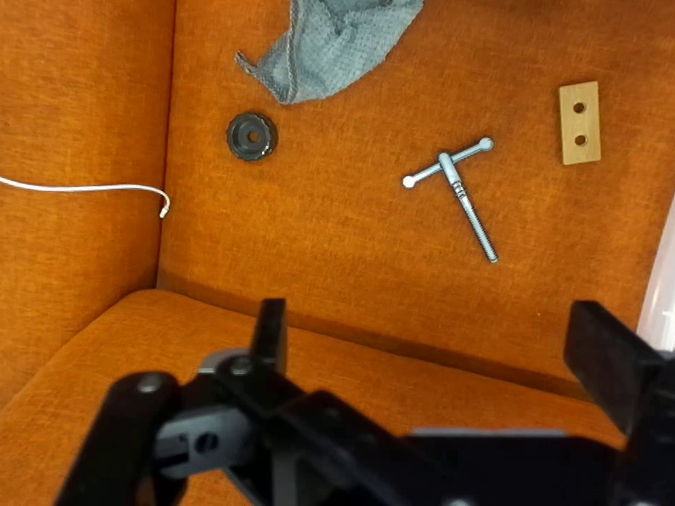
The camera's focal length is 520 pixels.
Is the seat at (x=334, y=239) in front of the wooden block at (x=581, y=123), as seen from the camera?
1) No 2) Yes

1

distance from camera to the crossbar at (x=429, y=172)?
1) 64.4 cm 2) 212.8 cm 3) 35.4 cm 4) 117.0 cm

1

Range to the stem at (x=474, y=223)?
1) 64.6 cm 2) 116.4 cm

1

